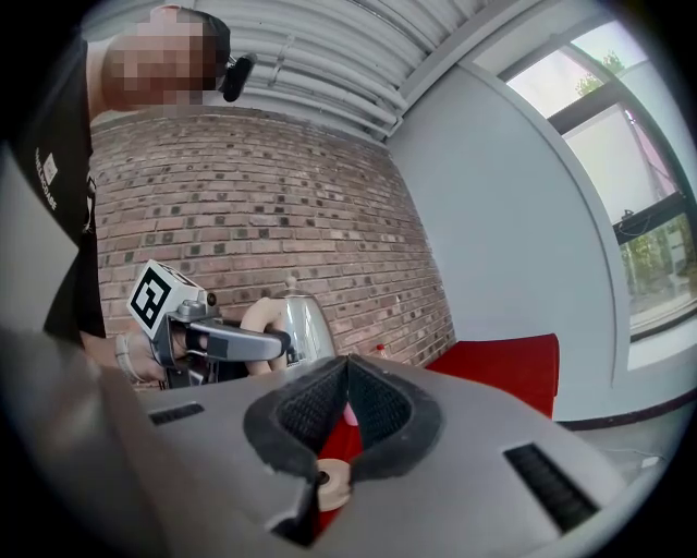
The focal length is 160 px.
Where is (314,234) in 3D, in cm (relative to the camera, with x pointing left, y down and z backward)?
(15.1, -18.1, -70.4)

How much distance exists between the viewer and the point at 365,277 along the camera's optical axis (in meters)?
0.778

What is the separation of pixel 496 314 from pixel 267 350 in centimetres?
119.7

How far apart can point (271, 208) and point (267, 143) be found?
0.473 metres

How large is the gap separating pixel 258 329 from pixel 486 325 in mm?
1222

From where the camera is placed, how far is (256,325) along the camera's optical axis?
0.624 ft

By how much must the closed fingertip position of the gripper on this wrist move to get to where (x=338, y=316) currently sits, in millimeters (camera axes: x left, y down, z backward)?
(35, 112, -545)

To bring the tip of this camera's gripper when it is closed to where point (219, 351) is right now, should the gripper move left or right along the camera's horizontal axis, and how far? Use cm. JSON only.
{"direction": "left", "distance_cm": 12.5}

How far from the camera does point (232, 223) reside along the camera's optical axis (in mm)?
536

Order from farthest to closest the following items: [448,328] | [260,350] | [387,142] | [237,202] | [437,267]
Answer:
[387,142]
[437,267]
[448,328]
[237,202]
[260,350]

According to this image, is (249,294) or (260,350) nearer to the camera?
(260,350)

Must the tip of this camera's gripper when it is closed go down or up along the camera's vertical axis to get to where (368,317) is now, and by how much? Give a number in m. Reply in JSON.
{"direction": "down", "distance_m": 0.135}

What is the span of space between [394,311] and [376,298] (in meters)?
0.132

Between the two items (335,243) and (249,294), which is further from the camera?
(335,243)

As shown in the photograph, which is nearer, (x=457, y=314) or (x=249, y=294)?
(x=249, y=294)

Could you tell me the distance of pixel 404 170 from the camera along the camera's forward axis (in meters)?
1.286

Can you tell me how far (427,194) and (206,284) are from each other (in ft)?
4.794

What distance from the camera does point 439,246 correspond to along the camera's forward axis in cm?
111.9

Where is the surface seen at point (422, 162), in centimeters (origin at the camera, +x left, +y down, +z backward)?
(-60.6, -93.2, -113.5)

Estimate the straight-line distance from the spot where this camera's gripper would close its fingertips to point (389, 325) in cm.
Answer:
71.8

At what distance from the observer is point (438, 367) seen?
0.738 m

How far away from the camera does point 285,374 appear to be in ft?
0.244

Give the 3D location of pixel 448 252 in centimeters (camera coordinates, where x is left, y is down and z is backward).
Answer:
(-71.3, -16.9, -106.7)

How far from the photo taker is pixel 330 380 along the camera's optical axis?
0.271 feet

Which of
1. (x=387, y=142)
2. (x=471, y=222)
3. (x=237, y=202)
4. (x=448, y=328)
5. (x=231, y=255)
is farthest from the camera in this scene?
(x=387, y=142)

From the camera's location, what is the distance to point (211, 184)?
518 mm

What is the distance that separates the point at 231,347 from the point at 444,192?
1.391 meters
